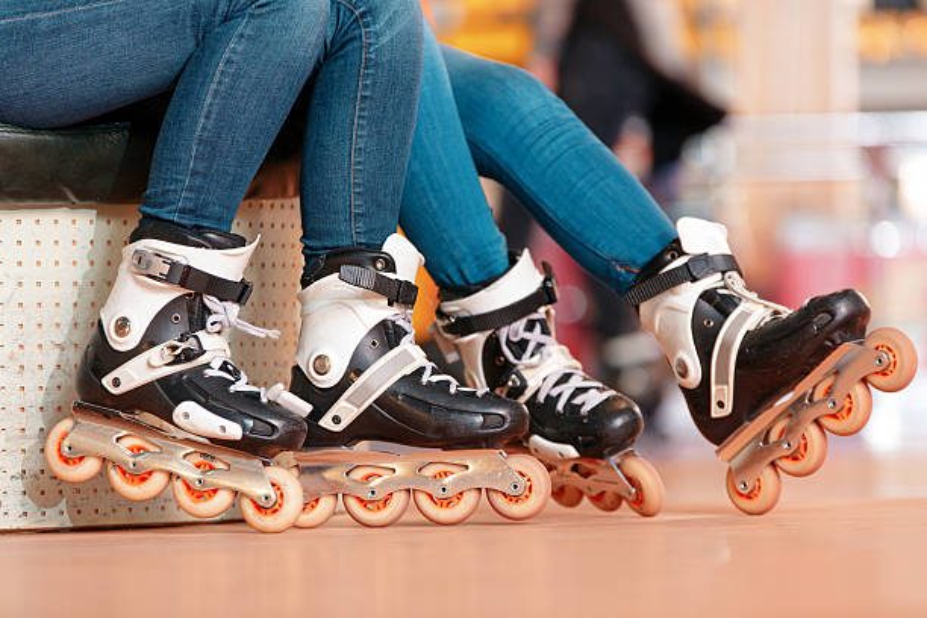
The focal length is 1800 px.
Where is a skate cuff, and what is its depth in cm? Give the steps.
Pixel: (190, 277)
Endpoints: (132, 258), (250, 296)
Size in the image = √((250 − 132)² + (296 − 258)²) = 124 px
Real size ≈ 14.8 cm
Depth = focal length × real size / size in the image = 1800 × 14.8 / 124 = 214.8 cm
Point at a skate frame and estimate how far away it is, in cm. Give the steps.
Pixel: (405, 473)
Endpoints: (277, 461), (520, 476)
Size in the image = √((520 − 277)² + (476 − 461)²) = 243 px
Real size ≈ 30.1 cm
Depth = focal length × real size / size in the image = 1800 × 30.1 / 243 = 223.0 cm
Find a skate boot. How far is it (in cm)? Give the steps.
Pixel: (179, 387)
Endpoints: (149, 226), (203, 517)
Size in the image = √((203 − 149)² + (517 − 226)²) = 296 px
Real size ≈ 35.5 cm
Depth = focal length × real size / size in the image = 1800 × 35.5 / 296 = 215.9 cm
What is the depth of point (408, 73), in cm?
226.9
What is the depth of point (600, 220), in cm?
242.1
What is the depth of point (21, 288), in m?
2.348
